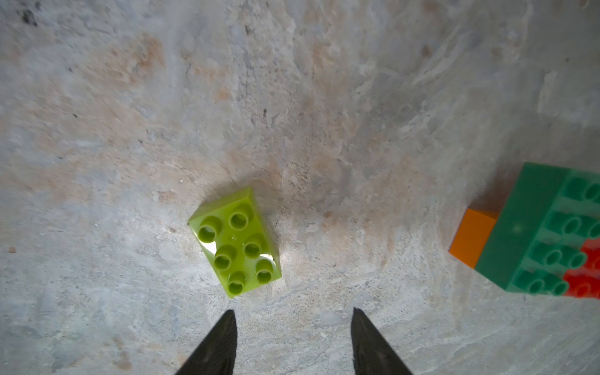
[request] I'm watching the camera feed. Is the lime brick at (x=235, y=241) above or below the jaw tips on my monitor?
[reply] Above.
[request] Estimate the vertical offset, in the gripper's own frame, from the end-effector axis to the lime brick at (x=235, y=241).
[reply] 23 millimetres up.
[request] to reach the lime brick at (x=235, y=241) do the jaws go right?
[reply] No.
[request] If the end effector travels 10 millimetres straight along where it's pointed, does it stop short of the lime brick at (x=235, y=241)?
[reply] Yes.
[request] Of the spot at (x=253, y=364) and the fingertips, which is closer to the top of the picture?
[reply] The fingertips.
